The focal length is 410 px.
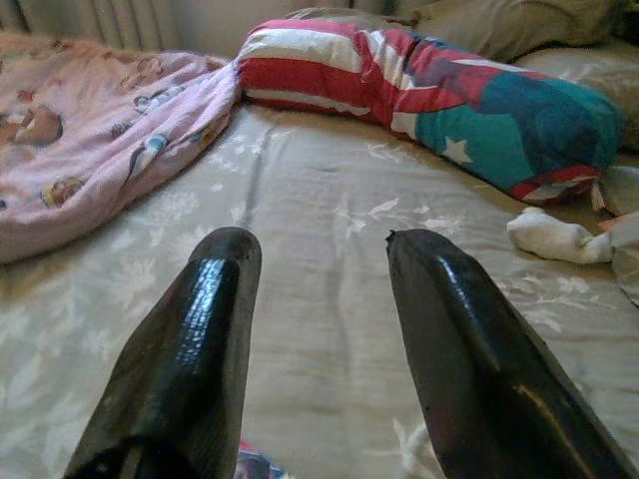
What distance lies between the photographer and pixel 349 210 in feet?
1.99

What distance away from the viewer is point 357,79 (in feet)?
2.52

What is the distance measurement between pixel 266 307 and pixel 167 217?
0.22m

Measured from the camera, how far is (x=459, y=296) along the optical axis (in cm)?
6.8

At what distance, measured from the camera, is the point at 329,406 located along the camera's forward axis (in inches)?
14.43

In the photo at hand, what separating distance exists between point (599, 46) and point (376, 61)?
47.3 centimetres

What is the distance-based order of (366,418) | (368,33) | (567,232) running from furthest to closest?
1. (368,33)
2. (567,232)
3. (366,418)

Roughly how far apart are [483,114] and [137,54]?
0.86 meters

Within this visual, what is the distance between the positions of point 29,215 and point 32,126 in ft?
1.15

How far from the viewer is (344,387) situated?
38.3 cm

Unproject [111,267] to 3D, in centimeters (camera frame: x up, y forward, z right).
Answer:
(-3.8, 48.2, -25.4)

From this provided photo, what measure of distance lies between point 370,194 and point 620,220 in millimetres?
341

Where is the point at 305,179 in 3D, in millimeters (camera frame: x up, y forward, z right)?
(96, 664, -25)

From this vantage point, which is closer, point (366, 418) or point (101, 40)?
point (366, 418)

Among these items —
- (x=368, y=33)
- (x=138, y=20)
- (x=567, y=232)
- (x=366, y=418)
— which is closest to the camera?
(x=366, y=418)

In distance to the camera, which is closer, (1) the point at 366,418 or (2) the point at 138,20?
(1) the point at 366,418

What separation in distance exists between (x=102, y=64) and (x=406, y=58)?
0.73 meters

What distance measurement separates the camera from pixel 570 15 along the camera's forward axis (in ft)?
2.57

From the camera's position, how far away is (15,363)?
0.38 m

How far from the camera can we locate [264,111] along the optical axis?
0.86 meters

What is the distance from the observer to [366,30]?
0.79 metres

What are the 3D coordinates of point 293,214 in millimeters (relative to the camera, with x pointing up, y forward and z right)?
(34, 589, -40)

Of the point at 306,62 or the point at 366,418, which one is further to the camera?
the point at 306,62
